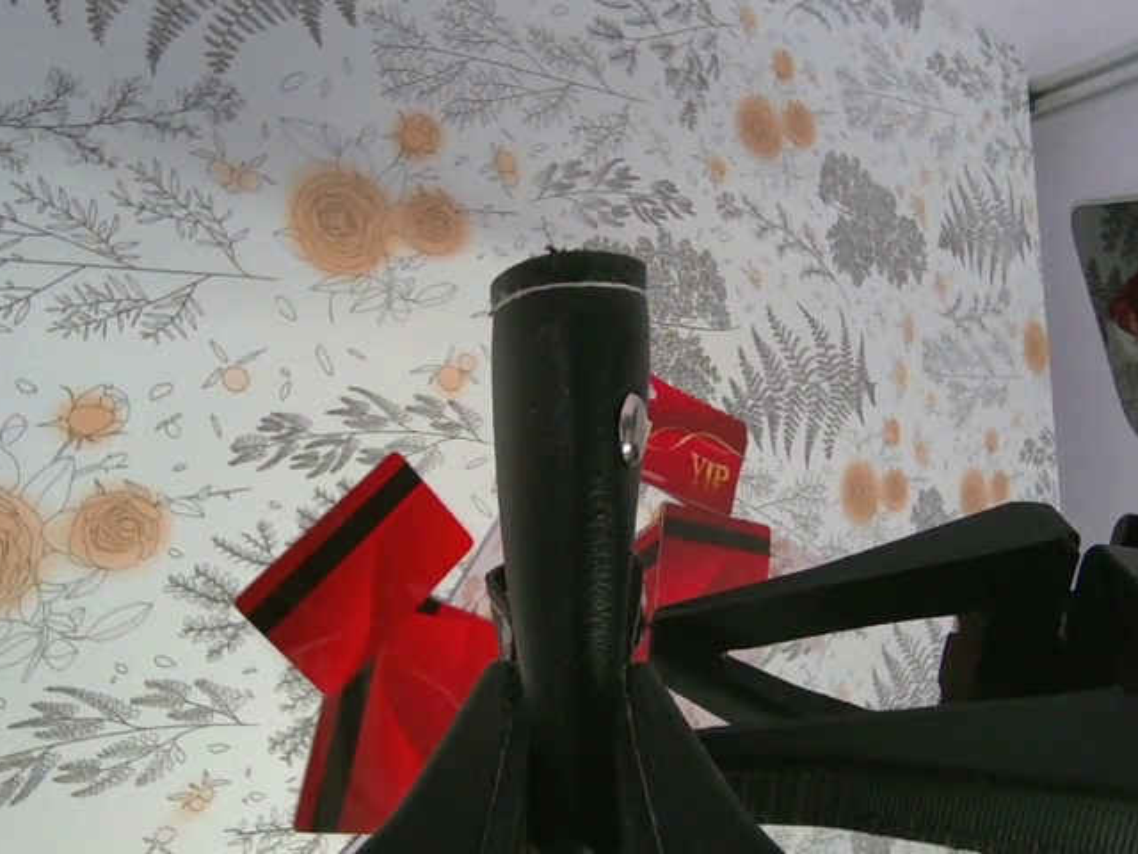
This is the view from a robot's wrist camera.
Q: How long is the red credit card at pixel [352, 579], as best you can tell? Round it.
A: around 3 inches
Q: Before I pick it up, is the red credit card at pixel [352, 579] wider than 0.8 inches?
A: yes
